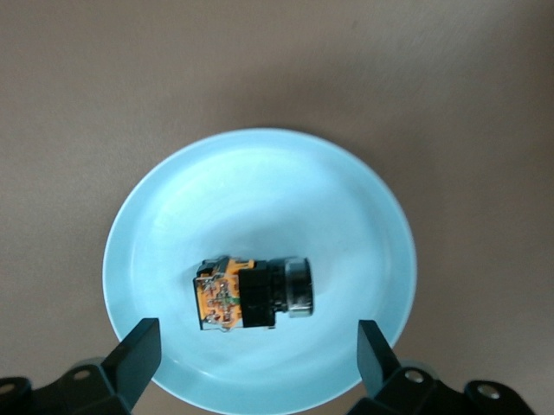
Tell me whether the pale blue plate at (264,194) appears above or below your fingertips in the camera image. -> Above.
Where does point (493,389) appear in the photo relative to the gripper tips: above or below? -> Below.
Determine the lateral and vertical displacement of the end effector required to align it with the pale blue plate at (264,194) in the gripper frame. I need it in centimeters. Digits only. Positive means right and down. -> (0.1, -6.9)
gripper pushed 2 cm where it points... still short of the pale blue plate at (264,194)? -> Yep.
